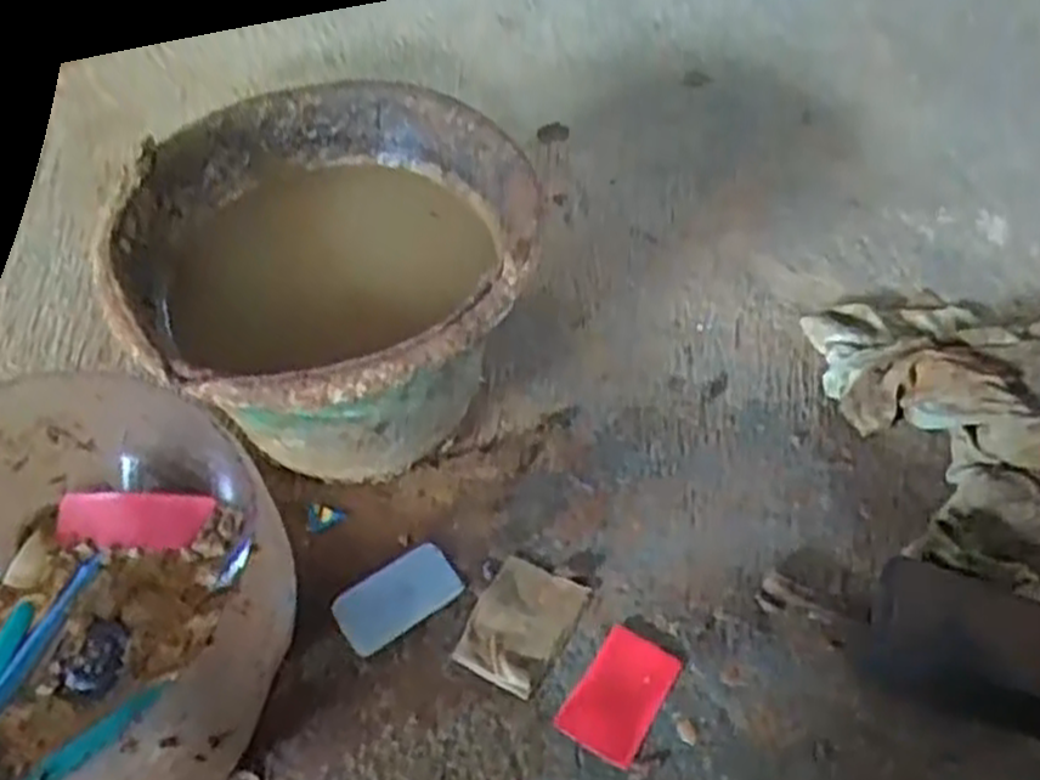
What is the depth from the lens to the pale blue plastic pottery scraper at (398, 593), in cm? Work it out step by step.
Edges: (342, 634), (450, 562)
Physical size across the view ≈ 8.0 cm
Size in pixels = √((450 − 342)² + (634 − 562)²) = 130 px
Focal length ≈ 960 px
Distance = focal length × physical size ÷ size in pixels = 960 × 8.0 ÷ 130 = 59.1 cm
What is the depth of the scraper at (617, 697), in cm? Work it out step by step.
Edges: (650, 641), (587, 751)
Physical size across the view ≈ 7.4 cm
Size in pixels = √((650 − 587)² + (751 − 641)²) = 127 px
Distance = focal length × physical size ÷ size in pixels = 960 × 7.4 ÷ 127 = 55.9 cm
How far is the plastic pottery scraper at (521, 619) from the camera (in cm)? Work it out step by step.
Edges: (548, 572), (488, 682)
Physical size across the view ≈ 7.6 cm
Size in pixels = √((548 − 488)² + (682 − 572)²) = 125 px
Distance = focal length × physical size ÷ size in pixels = 960 × 7.6 ÷ 125 = 58.4 cm
